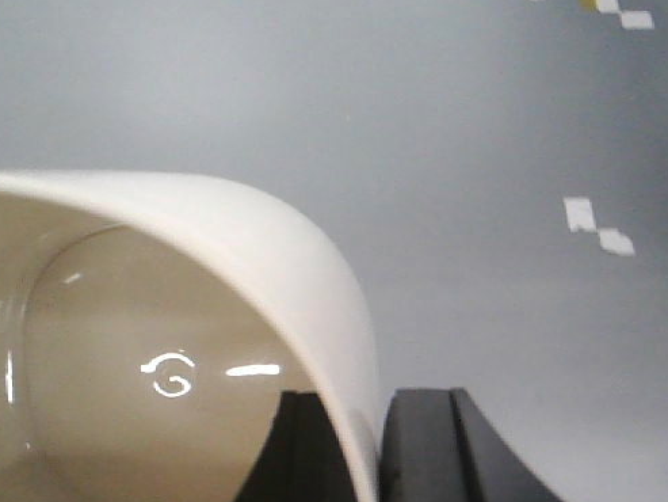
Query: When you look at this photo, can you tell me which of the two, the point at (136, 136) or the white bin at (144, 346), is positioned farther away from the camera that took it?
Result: The point at (136, 136) is further away.
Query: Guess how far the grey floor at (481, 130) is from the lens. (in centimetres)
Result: 133.0 centimetres.
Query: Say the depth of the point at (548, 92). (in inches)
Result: The point at (548, 92) sits about 55.2 inches away.
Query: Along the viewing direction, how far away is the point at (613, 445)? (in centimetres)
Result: 128.1 centimetres.
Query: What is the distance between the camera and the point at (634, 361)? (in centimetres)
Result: I'd say 138.2 centimetres.
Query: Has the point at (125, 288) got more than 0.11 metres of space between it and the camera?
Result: Yes.
